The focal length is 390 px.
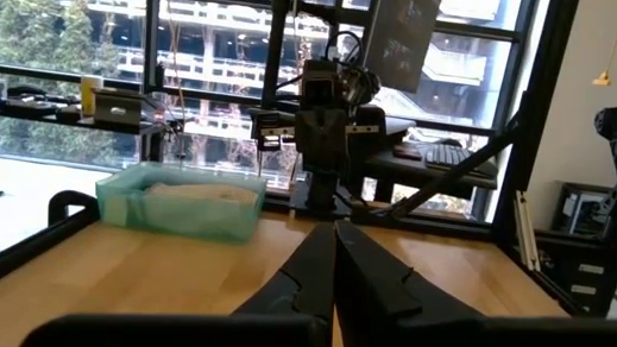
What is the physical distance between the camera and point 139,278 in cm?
45.9

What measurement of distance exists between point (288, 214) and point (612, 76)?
345.9 centimetres

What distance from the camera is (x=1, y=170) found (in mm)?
3198

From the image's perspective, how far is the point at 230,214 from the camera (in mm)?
588

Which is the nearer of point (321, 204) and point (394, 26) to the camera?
point (321, 204)

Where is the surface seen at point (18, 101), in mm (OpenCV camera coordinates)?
(-1516, -376, 1947)

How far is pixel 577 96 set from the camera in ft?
10.221

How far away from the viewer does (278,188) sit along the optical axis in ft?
2.771

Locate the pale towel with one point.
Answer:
[197, 191]

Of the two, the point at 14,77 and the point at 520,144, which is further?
the point at 14,77

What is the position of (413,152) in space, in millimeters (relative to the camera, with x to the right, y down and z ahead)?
(337, -67, 1253)

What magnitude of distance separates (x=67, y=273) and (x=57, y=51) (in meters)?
3.467

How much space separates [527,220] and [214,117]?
9.388 feet

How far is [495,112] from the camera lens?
3.426 m

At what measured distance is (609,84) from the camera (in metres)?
3.079

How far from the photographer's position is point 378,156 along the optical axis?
3.835 feet

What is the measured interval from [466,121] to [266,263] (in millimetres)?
3317

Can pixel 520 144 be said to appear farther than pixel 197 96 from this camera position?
No
